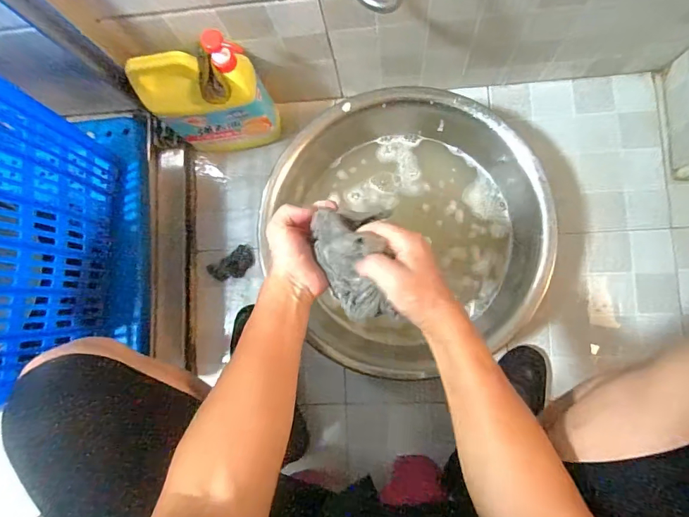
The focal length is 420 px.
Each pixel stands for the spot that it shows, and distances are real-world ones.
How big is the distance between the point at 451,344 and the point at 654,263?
0.593m

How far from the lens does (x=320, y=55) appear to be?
2.341ft

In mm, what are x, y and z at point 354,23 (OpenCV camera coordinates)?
(14, -349, 630)

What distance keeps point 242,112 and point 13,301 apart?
0.420 m

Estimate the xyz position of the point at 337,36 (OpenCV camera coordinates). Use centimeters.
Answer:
(-1.2, -34.5, 66.1)

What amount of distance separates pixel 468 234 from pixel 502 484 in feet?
1.508

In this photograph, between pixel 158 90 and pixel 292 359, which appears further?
pixel 158 90

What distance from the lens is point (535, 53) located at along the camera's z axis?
72.4 cm

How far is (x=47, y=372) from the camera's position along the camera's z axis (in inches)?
14.49

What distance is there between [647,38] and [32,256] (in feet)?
3.182

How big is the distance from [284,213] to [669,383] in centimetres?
41.6

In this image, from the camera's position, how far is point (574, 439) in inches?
16.06

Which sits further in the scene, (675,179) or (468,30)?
(675,179)

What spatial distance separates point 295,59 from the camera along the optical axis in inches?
28.41

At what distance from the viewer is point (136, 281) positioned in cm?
69.5

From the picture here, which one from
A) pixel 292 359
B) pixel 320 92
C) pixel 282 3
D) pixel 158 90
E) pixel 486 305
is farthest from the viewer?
pixel 320 92

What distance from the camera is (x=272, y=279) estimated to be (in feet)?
1.623

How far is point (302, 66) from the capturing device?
2.436 feet

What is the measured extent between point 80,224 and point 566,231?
82.1 centimetres

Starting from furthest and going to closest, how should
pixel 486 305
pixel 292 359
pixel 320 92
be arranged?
pixel 320 92, pixel 486 305, pixel 292 359

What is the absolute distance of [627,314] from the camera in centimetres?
75.6

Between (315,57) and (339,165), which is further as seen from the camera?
(339,165)

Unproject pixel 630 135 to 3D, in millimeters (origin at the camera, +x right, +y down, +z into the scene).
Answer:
(532, -228, 788)
